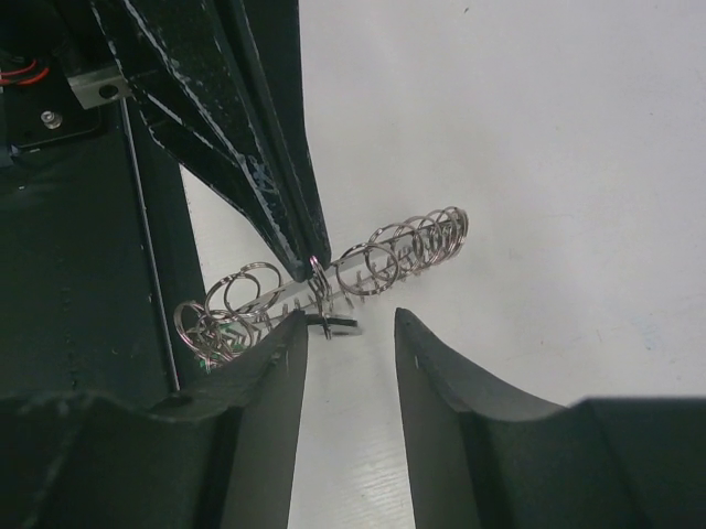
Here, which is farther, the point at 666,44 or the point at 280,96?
the point at 666,44

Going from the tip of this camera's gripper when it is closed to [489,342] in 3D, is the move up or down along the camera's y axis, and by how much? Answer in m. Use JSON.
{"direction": "down", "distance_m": 0.034}

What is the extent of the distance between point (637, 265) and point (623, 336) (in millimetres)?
57

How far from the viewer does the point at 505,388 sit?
8.4 centimetres

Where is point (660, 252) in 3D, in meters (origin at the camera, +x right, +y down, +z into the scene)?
(0.236, -0.014, 0.329)

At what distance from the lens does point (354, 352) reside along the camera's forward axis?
0.30 metres

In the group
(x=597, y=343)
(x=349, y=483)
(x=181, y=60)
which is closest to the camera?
(x=181, y=60)

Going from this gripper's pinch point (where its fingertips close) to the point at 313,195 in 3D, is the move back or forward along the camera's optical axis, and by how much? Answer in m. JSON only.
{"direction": "back", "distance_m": 0.025}

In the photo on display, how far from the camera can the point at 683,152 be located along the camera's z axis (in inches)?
13.76

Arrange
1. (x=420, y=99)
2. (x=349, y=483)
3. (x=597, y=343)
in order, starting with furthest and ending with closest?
(x=420, y=99) > (x=597, y=343) > (x=349, y=483)

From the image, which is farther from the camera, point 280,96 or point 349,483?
point 349,483

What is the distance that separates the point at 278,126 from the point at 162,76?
0.05 m

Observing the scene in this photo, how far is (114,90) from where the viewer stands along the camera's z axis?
0.15 meters

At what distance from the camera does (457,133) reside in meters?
0.35

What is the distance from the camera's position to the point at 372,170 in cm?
33.8

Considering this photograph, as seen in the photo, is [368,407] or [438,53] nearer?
[368,407]

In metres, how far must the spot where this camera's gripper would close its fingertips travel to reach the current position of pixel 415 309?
0.17

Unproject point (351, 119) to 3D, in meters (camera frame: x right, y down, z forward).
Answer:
(-0.002, -0.122, 0.348)

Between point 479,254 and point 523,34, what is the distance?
207mm

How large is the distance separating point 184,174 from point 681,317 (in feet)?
1.28

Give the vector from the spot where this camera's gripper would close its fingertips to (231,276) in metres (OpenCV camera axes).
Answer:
(-0.088, -0.013, 0.162)

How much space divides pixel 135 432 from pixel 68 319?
31.6 centimetres

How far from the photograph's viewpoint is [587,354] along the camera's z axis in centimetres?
30.9

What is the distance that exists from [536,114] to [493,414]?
0.35 m

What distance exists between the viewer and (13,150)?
0.33 metres

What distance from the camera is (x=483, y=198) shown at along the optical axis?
0.34 metres

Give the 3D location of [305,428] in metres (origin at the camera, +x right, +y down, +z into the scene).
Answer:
(-0.033, 0.107, 0.292)
